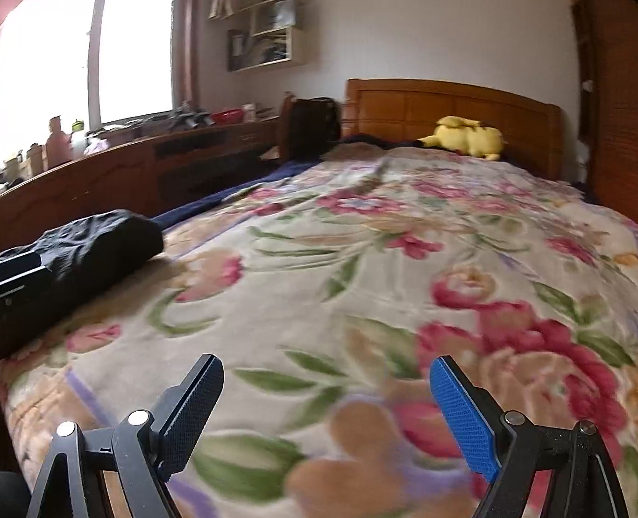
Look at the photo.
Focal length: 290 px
The camera's distance to the surface at (176, 144) comes out to 113 cm.
Out of the surface at (83, 178) and the surface at (226, 157), the one further from the camera is the surface at (226, 157).
The camera sees the surface at (333, 145) at a depth of 143 cm.
From where the picture was taken, the surface at (249, 148) is about 156 cm away.
The surface at (428, 205) sits 52 cm from the camera.
From where the picture was taken, the surface at (315, 148) is about 138 cm away.
